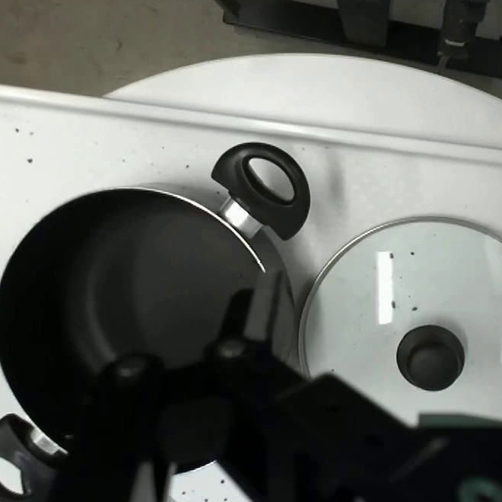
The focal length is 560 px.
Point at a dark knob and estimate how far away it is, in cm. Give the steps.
Location: (429, 348)
Opposite edges: (400, 342), (460, 372)
Apparent span = sqrt((460 - 400)^2 + (372 - 342)^2) = 67 px
True span: about 5.6 cm
Depth = focal length * true span / apparent span = 560 * 5.6 / 67 = 46.8 cm
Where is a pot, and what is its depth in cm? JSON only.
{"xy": [128, 268], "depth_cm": 56.8}
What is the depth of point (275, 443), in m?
0.10
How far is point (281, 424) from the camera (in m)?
0.09
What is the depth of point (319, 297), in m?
0.55
